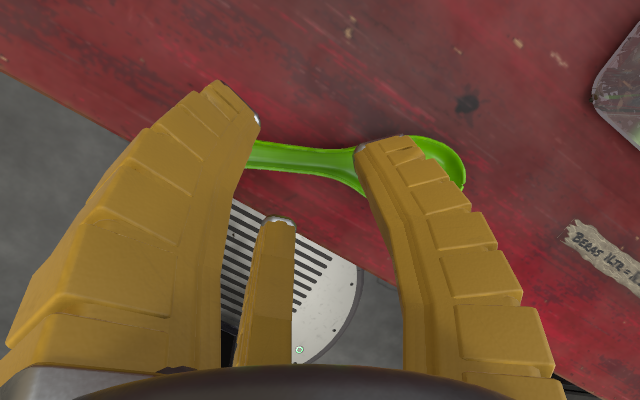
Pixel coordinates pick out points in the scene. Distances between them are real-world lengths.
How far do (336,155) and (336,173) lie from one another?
10mm

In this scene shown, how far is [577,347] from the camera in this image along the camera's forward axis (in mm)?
269

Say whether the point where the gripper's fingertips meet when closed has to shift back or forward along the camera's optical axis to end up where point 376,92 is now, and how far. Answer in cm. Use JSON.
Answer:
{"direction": "forward", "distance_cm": 5.8}

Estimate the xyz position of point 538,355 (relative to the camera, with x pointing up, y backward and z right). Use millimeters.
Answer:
(-27, -59, 37)

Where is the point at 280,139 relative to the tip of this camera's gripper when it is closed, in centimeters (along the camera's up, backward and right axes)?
(2.5, -5.9, -1.3)

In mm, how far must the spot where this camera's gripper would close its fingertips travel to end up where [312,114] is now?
69

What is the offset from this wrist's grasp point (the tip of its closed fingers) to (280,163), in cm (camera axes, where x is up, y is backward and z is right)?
(1.0, -4.1, -1.1)

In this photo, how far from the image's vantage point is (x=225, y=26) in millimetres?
174

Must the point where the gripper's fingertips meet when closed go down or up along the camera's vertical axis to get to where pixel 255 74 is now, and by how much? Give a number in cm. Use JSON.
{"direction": "up", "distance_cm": 5.8}

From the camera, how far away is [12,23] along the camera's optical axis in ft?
0.535

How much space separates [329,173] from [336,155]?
1.2cm

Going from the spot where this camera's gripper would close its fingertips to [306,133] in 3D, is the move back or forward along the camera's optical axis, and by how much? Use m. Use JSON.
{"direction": "forward", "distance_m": 0.060}

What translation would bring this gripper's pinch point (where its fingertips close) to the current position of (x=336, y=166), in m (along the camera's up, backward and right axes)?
(0.010, -0.059, 0.019)

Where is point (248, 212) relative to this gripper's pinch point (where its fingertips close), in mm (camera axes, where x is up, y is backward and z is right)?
(-35, -590, -141)

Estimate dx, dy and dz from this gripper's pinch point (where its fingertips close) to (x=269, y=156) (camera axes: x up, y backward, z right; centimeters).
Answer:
(1.3, -3.8, -1.6)

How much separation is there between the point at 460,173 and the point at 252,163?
0.388 feet

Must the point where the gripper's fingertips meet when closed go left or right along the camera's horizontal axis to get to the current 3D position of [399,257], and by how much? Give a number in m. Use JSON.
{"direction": "right", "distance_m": 0.029}

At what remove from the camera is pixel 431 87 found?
0.196 metres

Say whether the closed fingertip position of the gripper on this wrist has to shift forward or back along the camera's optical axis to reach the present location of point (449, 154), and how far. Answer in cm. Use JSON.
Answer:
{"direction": "forward", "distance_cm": 6.3}

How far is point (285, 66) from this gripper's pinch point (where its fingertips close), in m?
0.079
